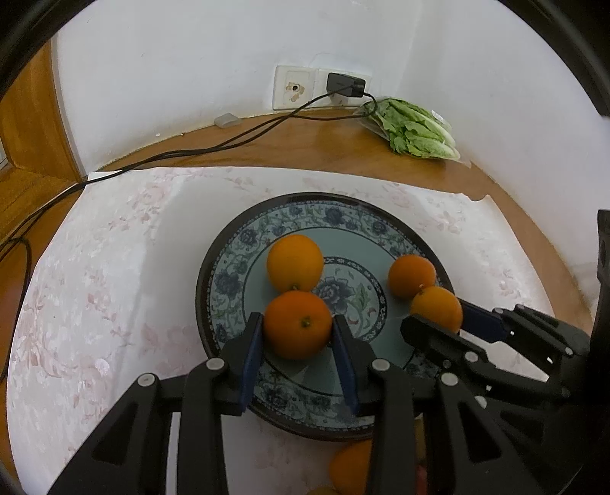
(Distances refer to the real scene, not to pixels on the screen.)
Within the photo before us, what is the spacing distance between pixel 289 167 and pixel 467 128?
52.6cm

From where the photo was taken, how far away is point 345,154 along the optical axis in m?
0.295

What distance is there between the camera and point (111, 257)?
0.143m

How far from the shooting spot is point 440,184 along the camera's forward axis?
0.300 m

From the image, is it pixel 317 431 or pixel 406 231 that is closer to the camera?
pixel 317 431

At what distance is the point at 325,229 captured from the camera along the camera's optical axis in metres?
0.183

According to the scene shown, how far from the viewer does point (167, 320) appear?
4.94 inches

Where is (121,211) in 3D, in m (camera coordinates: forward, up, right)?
(0.173, 0.046, -0.166)

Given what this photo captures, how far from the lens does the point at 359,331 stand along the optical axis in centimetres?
13.7

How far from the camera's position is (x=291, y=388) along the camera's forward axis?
0.358 ft

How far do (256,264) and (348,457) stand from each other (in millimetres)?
126

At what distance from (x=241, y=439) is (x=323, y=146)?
1.084ft

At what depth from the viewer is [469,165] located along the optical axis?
293 millimetres

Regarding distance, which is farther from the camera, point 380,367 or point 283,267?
point 283,267

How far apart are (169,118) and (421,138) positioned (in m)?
0.410

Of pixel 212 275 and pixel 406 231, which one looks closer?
pixel 212 275

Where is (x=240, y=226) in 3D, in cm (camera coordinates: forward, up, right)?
(15.8, 2.4, -3.8)

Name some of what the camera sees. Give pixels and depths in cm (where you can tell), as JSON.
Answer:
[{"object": "charger cable", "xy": [214, 147]}, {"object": "darker orange", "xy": [297, 324], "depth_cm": 10.4}, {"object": "blue floral plate", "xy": [229, 282], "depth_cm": 13.9}]
